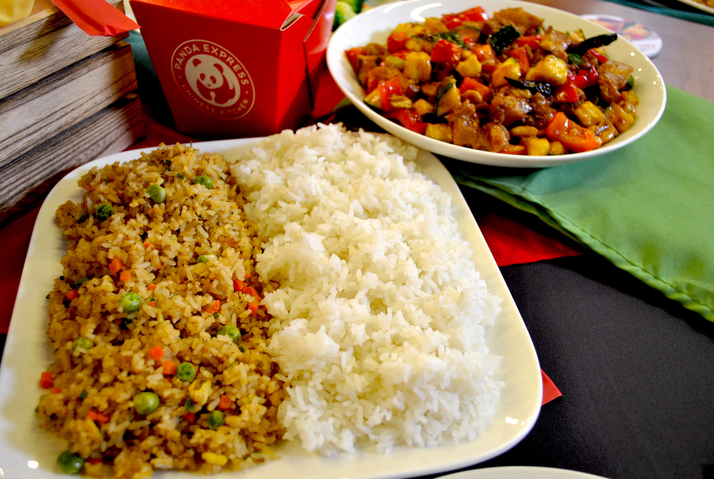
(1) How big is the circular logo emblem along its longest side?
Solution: About 6.8 cm, I think.
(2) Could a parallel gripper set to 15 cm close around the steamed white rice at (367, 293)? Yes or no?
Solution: Yes
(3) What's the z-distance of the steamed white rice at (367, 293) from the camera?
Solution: It's about 28.0 cm away.
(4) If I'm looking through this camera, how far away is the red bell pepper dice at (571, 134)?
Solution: 34.7 cm.
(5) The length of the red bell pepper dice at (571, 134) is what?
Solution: 3.8 cm end to end.
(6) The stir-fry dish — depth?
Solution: Estimated at 36.7 cm.
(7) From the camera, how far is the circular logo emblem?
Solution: About 35.8 cm from the camera.
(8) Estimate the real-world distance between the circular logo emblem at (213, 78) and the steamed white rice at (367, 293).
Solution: About 19.4 cm apart.
